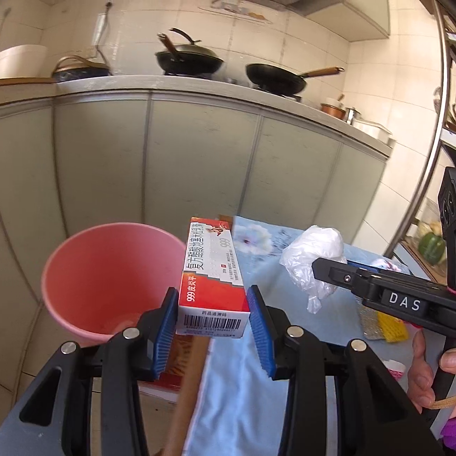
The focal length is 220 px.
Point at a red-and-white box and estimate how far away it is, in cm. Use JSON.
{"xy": [212, 300], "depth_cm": 11.7}
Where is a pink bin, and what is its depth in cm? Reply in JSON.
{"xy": [111, 273], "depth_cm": 37.5}
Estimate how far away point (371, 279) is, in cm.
10.5
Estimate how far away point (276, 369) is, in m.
0.07
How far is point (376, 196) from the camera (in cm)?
93.0
